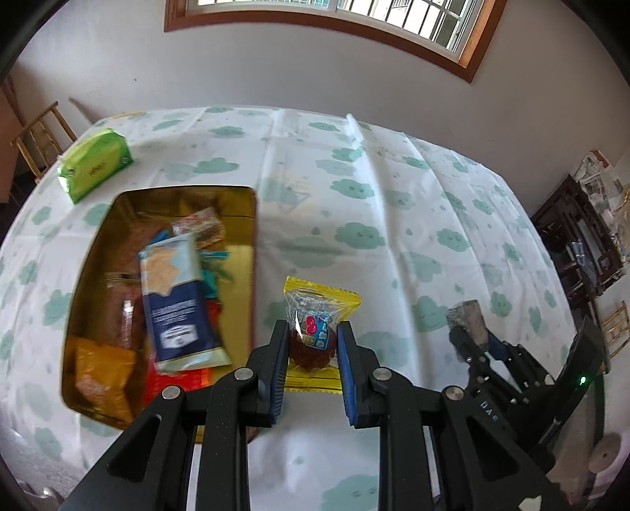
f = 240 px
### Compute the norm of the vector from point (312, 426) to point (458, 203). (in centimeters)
They're about 45 centimeters apart.

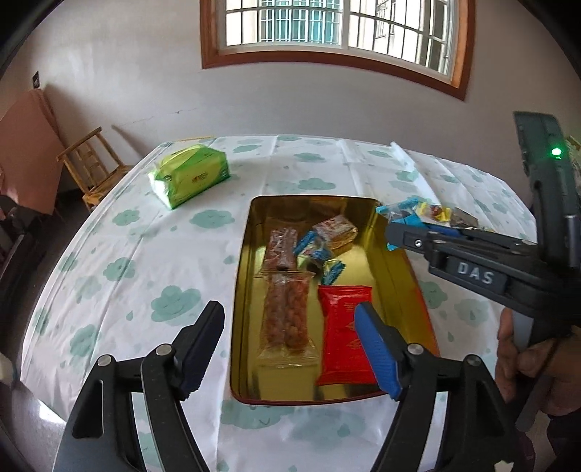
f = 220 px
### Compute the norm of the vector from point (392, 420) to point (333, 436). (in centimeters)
They're about 6 centimeters apart.

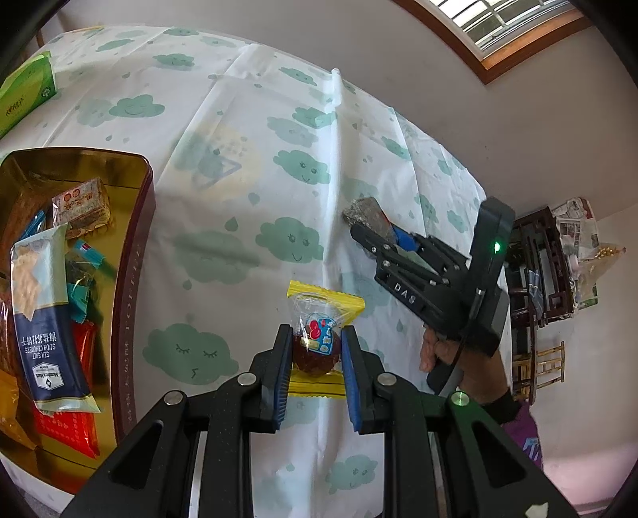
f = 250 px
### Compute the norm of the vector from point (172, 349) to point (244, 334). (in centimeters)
They're about 6 centimeters apart.

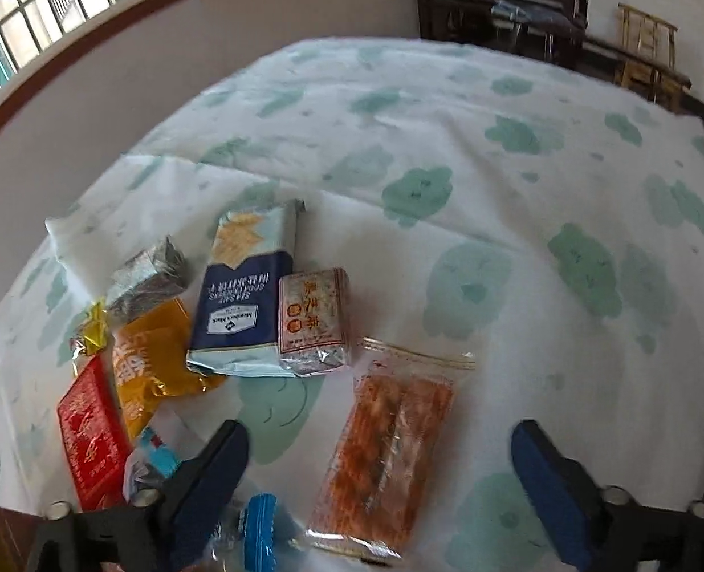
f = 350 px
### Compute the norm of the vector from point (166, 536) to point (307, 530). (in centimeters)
They're about 9 centimeters apart.

